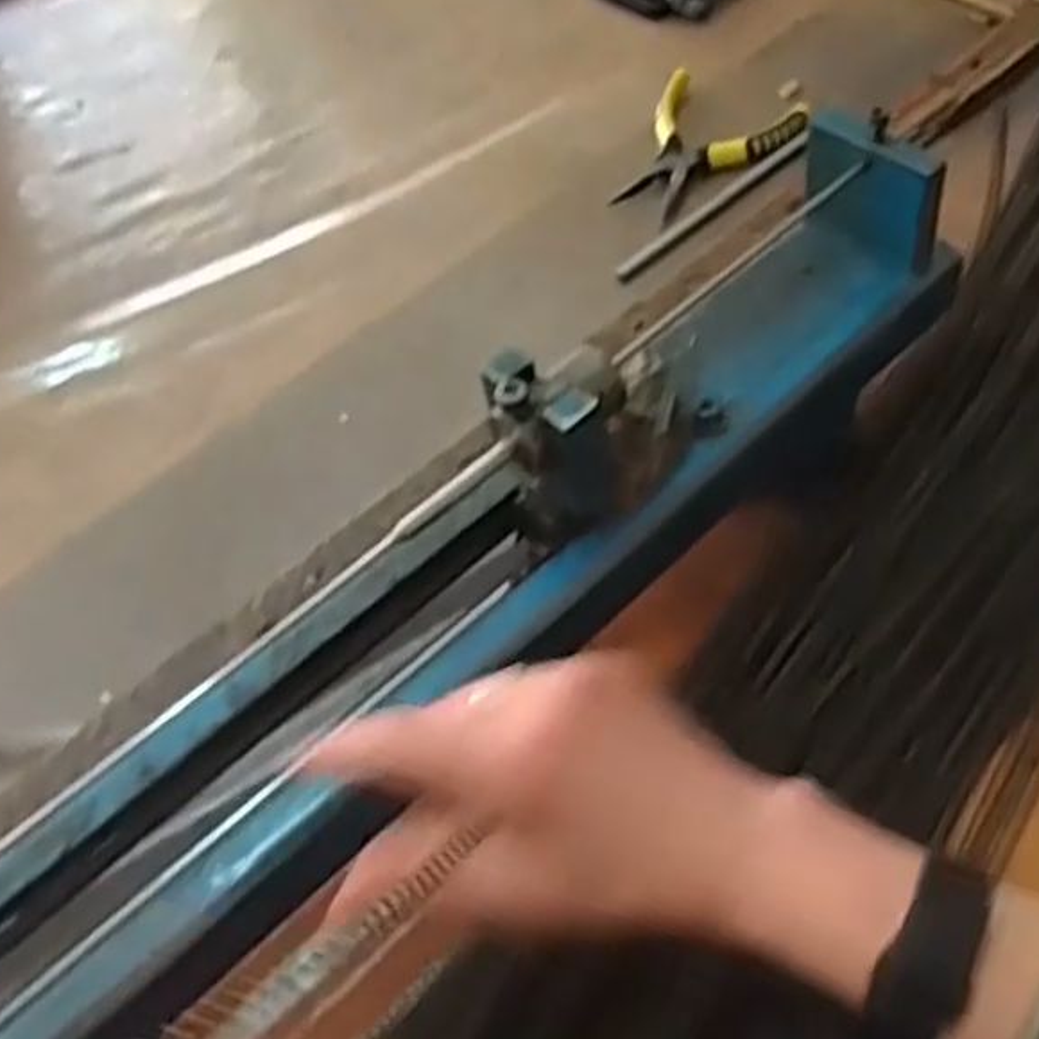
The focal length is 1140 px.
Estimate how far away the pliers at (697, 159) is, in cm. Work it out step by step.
Edges: (681, 66), (614, 204)
Real size parallel to the image plane ≈ 10.2 cm
Apparent size = √((681 - 614)² + (204 - 66)²) = 153 px
Distance from the camera = focal length × real size / apparent size = 1140 × 10.2 / 153 = 76.0 cm
